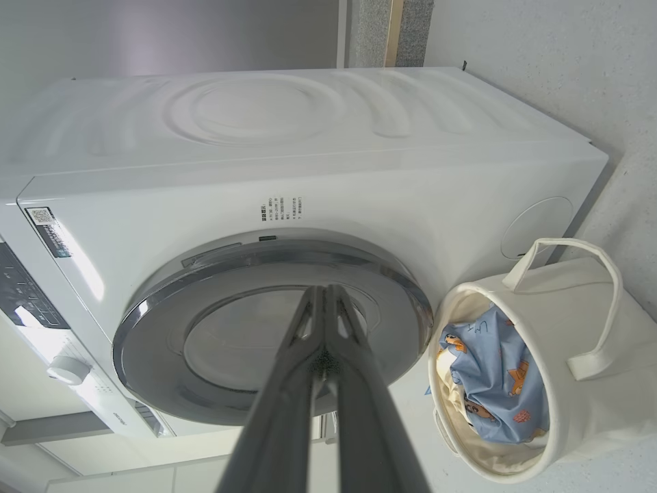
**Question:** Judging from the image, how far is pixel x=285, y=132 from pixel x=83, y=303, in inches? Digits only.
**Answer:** 14.5

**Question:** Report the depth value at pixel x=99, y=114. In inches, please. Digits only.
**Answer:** 20.8

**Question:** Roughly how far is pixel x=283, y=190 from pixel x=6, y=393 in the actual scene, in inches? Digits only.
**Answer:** 76.9

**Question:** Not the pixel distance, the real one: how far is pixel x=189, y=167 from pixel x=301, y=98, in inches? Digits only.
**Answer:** 11.4

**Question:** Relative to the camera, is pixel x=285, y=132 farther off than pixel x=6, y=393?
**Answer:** no

